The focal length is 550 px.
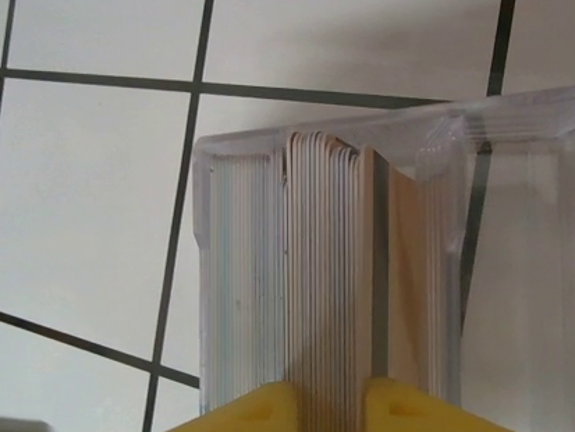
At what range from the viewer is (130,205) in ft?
0.670

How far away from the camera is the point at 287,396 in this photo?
8.5 cm

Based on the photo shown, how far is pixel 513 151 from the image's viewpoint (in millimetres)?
146

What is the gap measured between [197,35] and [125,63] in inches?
1.26

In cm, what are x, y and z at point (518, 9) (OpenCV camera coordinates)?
(6.3, -5.7, 14.6)

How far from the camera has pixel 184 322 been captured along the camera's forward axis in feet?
0.632

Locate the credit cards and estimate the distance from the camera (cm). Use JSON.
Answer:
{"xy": [327, 273], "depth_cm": 9.4}

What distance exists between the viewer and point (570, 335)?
0.457 ft

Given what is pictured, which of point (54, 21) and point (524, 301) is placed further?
point (54, 21)

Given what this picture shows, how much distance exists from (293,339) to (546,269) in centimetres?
8.2

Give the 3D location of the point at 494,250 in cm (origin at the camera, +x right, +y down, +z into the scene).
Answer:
(5.7, 0.9, 14.8)

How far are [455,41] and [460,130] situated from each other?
0.085 feet

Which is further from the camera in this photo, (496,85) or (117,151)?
(117,151)

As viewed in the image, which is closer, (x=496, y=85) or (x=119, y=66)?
(x=496, y=85)

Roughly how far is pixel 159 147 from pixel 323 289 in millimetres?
123

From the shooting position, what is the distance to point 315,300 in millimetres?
95

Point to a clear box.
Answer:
(571, 289)

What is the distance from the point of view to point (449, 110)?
0.153 metres

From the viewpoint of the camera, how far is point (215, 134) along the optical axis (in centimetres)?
18.9
